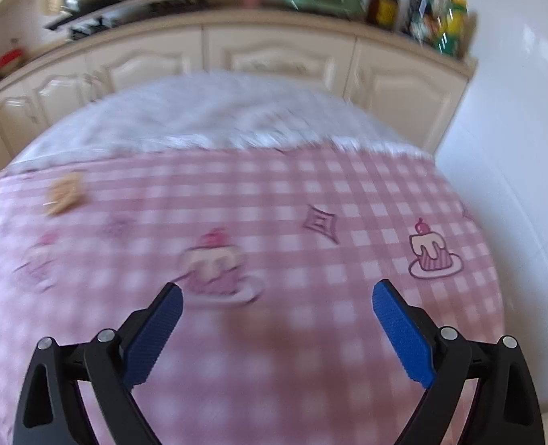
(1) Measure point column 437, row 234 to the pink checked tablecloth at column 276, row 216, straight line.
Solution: about 13.5 cm
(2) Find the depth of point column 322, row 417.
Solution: about 9.4 cm
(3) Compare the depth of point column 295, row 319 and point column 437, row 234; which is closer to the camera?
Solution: point column 295, row 319
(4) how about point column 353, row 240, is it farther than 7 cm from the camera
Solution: yes
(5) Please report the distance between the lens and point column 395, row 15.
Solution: about 56.8 cm
